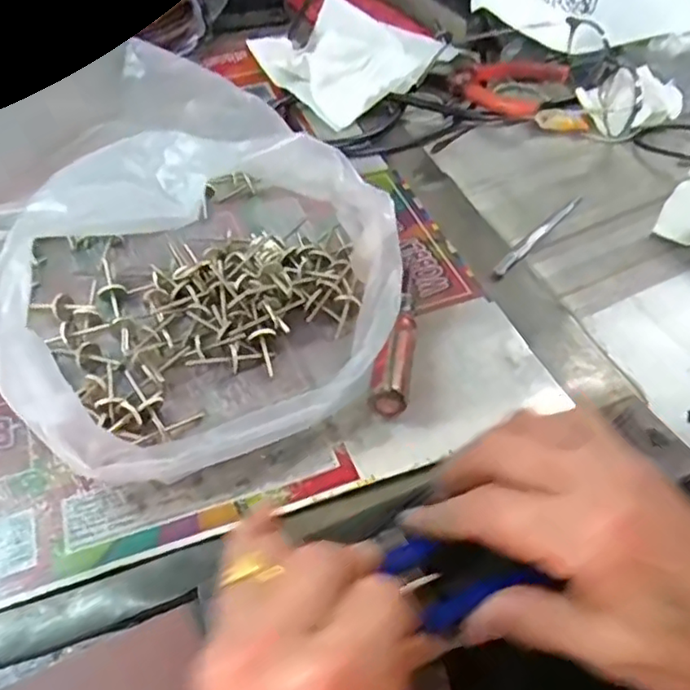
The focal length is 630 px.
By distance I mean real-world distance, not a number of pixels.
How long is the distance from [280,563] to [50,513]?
0.433 feet

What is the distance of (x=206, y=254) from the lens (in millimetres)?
387

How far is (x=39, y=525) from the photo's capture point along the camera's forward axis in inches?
10.87

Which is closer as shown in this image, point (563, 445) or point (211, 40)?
point (563, 445)

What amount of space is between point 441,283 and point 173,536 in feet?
0.699

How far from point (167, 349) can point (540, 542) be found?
8.52 inches

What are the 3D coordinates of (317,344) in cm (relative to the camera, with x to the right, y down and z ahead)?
(-1.5, 0.0, 34.9)

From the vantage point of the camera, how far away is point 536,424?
0.239 m

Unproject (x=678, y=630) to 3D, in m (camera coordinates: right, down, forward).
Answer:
(0.101, 0.087, 0.193)

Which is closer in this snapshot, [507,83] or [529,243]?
[529,243]

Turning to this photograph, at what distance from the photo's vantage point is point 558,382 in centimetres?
33.2

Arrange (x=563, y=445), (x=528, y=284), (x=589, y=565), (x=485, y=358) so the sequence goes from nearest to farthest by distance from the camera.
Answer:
(x=589, y=565), (x=563, y=445), (x=485, y=358), (x=528, y=284)

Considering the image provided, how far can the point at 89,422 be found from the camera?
0.270m

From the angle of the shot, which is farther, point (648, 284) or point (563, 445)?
point (648, 284)

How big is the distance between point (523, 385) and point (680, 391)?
82mm

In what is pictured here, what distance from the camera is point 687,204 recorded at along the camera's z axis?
409 mm

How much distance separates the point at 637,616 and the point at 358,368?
165 millimetres

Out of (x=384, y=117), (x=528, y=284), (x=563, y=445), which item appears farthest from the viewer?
(x=384, y=117)

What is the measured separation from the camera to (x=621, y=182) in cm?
46.4

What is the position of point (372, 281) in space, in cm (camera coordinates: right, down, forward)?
(1.5, -3.4, 34.6)

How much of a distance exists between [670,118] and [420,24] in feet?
0.849

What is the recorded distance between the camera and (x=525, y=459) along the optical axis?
227 millimetres

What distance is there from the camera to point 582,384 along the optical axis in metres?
0.333
